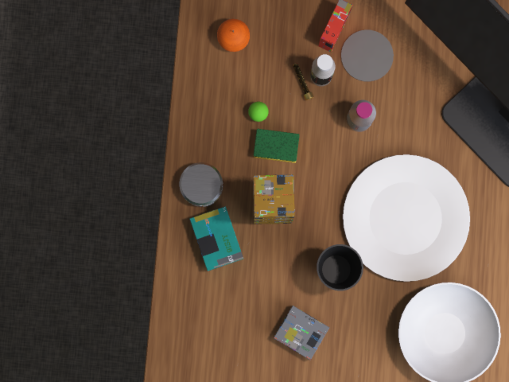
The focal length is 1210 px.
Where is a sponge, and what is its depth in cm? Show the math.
Position in the image: (276, 146)
Edge pixels: (255, 143), (297, 148)
Size in pixels = √((297 - 255)² + (148 - 143)²) = 42 px
True size ≈ 8.3 cm
Distance from the camera = focal length · true size / size in pixels = 1210 · 8.3 / 42 = 239.1 cm
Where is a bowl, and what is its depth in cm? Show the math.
Position in the image: (449, 333)
Edge pixels: (398, 332), (499, 332)
Size in pixels = 499 - 398 = 101 px
True size ≈ 19.3 cm
Distance from the camera = focal length · true size / size in pixels = 1210 · 19.3 / 101 = 231.2 cm
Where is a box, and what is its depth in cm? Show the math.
Position in the image: (273, 199)
Edge pixels: (254, 199), (294, 198)
Size in pixels = √((294 - 254)² + (199 - 198)²) = 40 px
True size ≈ 7.3 cm
Distance from the camera = focal length · true size / size in pixels = 1210 · 7.3 / 40 = 220.8 cm
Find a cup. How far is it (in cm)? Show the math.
Position in the image: (339, 267)
Edge pixels: (323, 251), (356, 283)
Size in pixels = √((356 - 323)² + (283 - 251)²) = 46 px
True size ≈ 8.8 cm
Distance from the camera = focal length · true size / size in pixels = 1210 · 8.8 / 46 = 231.5 cm
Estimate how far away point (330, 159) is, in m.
2.42
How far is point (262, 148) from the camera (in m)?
2.39
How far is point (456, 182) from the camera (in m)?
2.39
